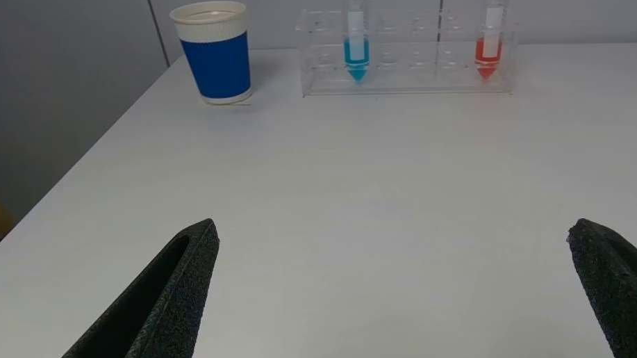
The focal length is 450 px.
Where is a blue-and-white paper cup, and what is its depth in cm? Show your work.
Pixel: (210, 21)
Edge pixels: (186, 54), (248, 50)
Size in the image = sqrt((248 - 186)^2 + (54 - 50)^2) = 62 px
Physical size: about 6.5 cm
Depth = focal length * physical size / size in the image = 450 * 6.5 / 62 = 47.2 cm
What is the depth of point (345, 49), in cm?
49.5
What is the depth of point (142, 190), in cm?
37.9
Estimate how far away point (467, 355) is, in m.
0.246
